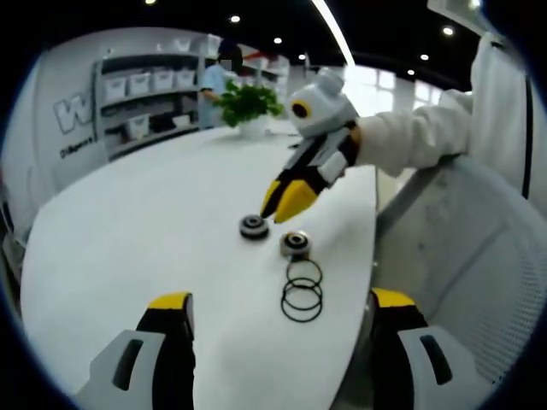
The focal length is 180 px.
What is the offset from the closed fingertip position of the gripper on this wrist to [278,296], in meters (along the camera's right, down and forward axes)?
(-0.003, 0.035, 0.065)

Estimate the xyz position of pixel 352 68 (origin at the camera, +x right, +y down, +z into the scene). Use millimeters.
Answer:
(2064, -3902, 3575)

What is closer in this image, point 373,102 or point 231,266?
point 231,266

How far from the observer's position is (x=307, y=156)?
227mm

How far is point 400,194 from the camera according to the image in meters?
0.29

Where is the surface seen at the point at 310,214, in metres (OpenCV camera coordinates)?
(0.058, 0.008, 0.317)

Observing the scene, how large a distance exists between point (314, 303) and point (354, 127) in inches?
8.47

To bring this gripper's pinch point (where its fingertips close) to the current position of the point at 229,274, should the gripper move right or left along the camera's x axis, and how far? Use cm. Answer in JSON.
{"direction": "left", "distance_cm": 6.1}

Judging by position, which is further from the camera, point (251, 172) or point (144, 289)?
point (251, 172)

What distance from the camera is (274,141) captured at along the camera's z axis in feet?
2.73

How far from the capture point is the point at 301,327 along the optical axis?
15.1cm

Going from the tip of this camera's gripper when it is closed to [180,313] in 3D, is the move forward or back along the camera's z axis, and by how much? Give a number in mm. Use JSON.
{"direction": "back", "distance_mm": 43}

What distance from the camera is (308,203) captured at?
0.19 meters

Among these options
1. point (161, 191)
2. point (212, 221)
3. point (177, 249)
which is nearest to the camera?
point (177, 249)

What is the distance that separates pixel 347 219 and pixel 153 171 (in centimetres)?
58.7

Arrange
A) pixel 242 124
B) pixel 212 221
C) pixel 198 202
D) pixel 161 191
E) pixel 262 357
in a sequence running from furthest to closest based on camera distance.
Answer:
pixel 242 124 → pixel 161 191 → pixel 198 202 → pixel 212 221 → pixel 262 357

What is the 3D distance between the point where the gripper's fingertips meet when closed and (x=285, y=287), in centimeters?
7.9

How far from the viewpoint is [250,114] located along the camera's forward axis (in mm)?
760

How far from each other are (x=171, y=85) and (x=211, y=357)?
248.7cm

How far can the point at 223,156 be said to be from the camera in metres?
0.60

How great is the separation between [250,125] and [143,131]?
72.05 inches

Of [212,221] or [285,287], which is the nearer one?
[285,287]

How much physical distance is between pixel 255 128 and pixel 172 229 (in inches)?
28.38

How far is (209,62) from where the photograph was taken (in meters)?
1.97

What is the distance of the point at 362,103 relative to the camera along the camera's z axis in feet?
12.85

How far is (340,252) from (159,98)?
113.17 inches

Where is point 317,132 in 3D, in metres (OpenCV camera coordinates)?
(0.053, -0.103, 0.222)
